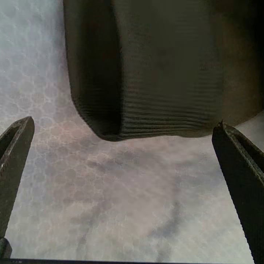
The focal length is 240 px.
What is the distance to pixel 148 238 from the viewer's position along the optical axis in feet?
0.615

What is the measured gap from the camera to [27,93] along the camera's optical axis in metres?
0.132

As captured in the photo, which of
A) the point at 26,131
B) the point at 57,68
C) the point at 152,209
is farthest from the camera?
the point at 152,209

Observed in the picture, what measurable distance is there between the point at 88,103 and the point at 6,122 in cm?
4.9

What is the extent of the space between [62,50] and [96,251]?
0.453 ft

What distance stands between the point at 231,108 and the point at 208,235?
0.354 feet

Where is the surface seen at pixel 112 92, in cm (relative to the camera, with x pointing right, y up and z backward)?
(-1.1, 2.2, -13.0)

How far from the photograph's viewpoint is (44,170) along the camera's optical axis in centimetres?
14.4

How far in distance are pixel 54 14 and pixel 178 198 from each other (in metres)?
0.156

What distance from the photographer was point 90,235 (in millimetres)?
165

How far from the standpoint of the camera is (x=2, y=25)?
4.68 inches

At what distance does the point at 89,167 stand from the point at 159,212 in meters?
0.070

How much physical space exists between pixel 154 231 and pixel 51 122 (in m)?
0.116

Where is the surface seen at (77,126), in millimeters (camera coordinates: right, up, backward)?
(-35, 3, -149)

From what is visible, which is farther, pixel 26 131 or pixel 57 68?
pixel 57 68

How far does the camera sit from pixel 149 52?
0.130 metres

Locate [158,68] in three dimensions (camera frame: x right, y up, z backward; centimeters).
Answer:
(1.4, 3.4, -13.2)

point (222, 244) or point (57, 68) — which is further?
point (222, 244)

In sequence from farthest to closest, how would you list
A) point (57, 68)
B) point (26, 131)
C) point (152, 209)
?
point (152, 209) → point (57, 68) → point (26, 131)

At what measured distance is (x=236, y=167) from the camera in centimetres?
10.1

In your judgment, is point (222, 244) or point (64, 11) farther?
point (222, 244)

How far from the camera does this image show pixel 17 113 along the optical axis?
13.2cm

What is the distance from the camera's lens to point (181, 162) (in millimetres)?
189
